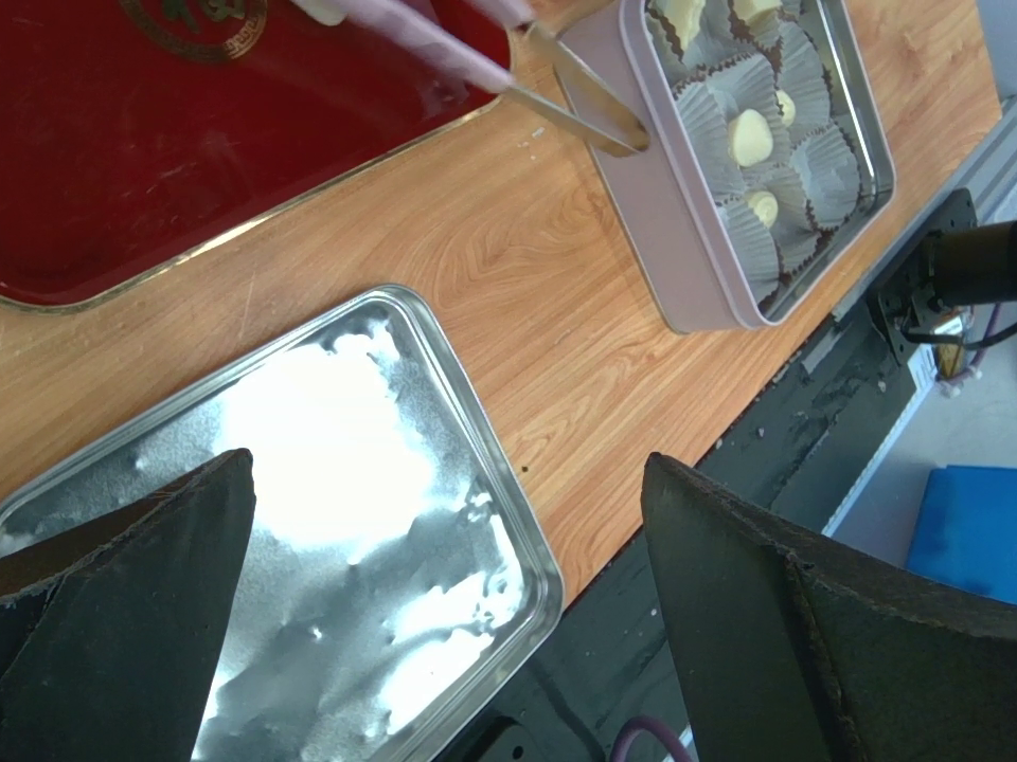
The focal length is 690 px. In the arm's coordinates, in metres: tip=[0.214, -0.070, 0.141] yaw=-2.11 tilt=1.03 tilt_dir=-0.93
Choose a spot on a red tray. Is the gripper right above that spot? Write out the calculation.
Red tray: at (86, 130)
Going straight down, the gripper lands at: (262, 448)
Error right in the picture ≈ -0.064 m
Error up in the picture ≈ 0.109 m
Picture right, in the arm's axes = (cos(yaw), sin(yaw)) = (cos(-2.11), sin(-2.11)) = (-0.513, -0.858)
Picture up, in the arm's axes = (-sin(yaw), cos(yaw)) = (0.858, -0.513)
Move = error right × picture right + error up × picture up = -0.064 × (-0.513, -0.858) + 0.109 × (0.858, -0.513) = (0.126, -0.001) m
New position = tip + move = (0.214, -0.070) + (0.126, -0.001) = (0.340, -0.071) m
Length of the move = √(0.126² + (-0.001)²) = 0.126 m
Lined up (within 0.02 m)? 0.126 ≥ 0.02, so no
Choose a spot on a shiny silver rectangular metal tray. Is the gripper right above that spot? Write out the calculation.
Shiny silver rectangular metal tray: at (402, 585)
Going straight down, the gripper lands at: (262, 448)
Error right in the picture ≈ 0.062 m
Error up in the picture ≈ -0.059 m
Picture right, in the arm's axes = (cos(yaw), sin(yaw)) = (cos(-2.11), sin(-2.11)) = (-0.513, -0.858)
Picture up, in the arm's axes = (-sin(yaw), cos(yaw)) = (0.858, -0.513)
Move = error right × picture right + error up × picture up = 0.062 × (-0.513, -0.858) + (-0.059) × (0.858, -0.513) = (-0.082, -0.023) m
New position = tip + move = (0.214, -0.070) + (-0.082, -0.023) = (0.132, -0.093) m
Length of the move = √((-0.082)² + (-0.023)²) = 0.085 m
Lined up (within 0.02 m)? 0.085 ≥ 0.02, so no
